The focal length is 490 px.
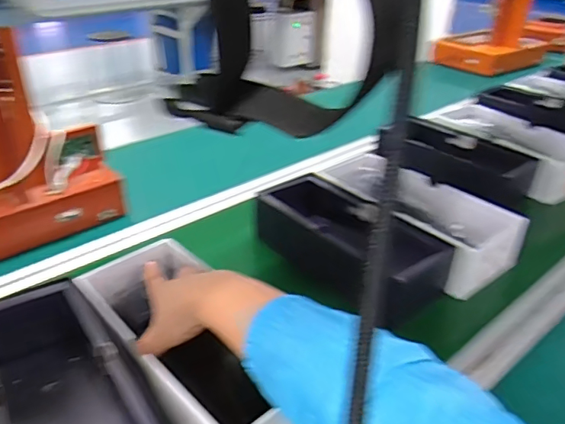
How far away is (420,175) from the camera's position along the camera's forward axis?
74.3cm

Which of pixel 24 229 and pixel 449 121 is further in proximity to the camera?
pixel 449 121

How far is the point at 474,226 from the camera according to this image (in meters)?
0.675

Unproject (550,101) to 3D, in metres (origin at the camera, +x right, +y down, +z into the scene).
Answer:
(0.559, -0.232, 1.072)

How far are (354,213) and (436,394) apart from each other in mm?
425

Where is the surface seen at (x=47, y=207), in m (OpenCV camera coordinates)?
(-0.327, -0.006, 0.666)

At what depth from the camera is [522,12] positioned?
55.12 inches

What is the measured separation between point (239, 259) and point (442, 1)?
2.241m

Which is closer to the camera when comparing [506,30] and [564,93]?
[564,93]

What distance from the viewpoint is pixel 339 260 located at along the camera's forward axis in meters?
0.603

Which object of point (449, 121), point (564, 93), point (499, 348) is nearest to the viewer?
point (499, 348)

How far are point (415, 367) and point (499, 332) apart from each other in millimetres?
365

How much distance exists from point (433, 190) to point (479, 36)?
1.180 metres

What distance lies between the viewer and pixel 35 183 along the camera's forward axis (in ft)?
2.147

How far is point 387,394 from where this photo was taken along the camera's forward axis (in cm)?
27.3

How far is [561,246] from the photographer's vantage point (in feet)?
2.718

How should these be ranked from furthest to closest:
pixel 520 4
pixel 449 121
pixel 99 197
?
pixel 520 4, pixel 449 121, pixel 99 197

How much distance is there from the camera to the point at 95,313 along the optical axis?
0.476m

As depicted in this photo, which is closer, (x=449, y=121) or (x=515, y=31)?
(x=449, y=121)

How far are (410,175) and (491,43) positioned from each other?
3.351ft

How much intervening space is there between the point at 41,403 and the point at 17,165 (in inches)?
13.46

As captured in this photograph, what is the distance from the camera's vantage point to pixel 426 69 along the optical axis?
1423mm

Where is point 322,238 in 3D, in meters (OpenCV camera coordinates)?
(0.048, 0.033, 0.613)
